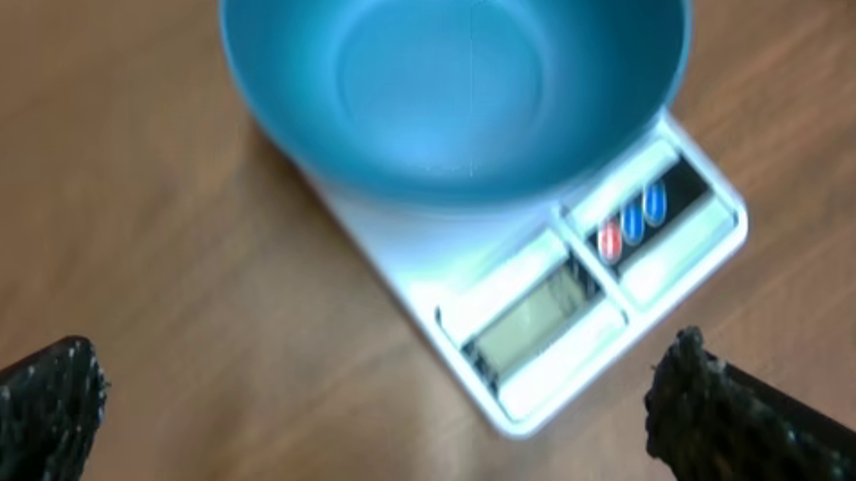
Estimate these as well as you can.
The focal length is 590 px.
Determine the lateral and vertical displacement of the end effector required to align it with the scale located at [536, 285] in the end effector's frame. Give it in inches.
2.5 inches to the right, 3.4 inches down
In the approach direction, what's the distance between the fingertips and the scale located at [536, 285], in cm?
13.3 centimeters
